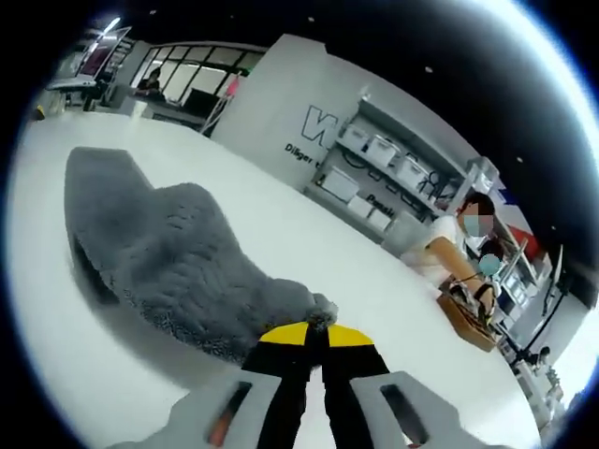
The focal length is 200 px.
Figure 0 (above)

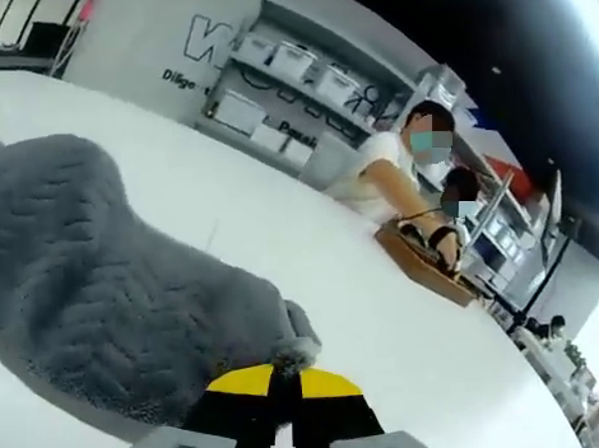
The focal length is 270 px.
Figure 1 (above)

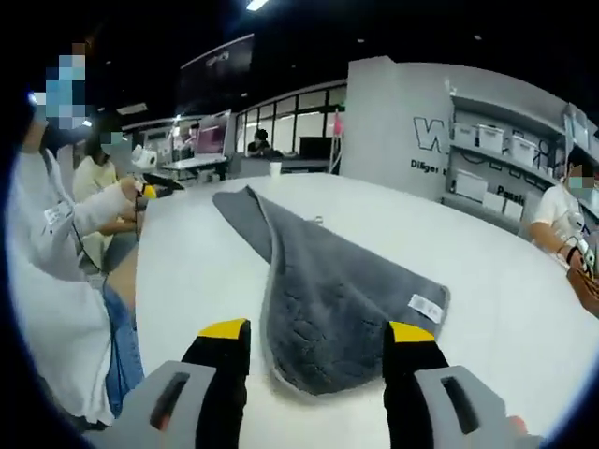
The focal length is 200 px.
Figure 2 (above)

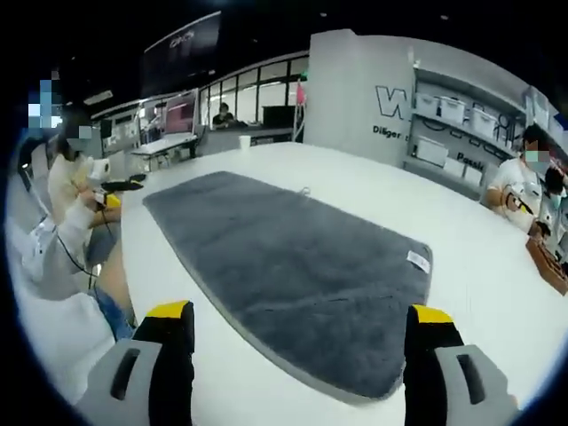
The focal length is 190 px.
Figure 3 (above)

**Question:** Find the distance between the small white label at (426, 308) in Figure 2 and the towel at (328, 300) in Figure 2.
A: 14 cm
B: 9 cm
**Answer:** A

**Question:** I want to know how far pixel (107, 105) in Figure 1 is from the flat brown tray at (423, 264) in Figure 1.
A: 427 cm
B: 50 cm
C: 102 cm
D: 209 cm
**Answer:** C

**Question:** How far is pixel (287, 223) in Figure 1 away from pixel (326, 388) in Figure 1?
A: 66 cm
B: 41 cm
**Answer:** B

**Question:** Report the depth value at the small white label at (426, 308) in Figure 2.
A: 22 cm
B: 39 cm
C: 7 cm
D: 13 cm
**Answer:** A

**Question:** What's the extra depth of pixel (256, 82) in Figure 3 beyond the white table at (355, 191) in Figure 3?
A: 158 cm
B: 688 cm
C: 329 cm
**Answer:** C

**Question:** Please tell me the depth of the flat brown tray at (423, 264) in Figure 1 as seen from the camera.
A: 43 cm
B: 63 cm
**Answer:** B

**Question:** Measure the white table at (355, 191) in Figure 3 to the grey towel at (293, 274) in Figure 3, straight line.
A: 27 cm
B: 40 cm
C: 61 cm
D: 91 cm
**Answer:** B

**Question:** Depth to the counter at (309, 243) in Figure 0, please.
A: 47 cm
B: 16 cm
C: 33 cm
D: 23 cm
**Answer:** A

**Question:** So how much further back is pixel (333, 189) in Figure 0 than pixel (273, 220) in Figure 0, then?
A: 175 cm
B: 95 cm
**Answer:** A

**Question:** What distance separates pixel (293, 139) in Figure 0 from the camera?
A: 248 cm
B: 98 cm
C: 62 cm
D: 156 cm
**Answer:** A

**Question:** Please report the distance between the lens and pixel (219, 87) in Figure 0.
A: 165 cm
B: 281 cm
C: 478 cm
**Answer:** B

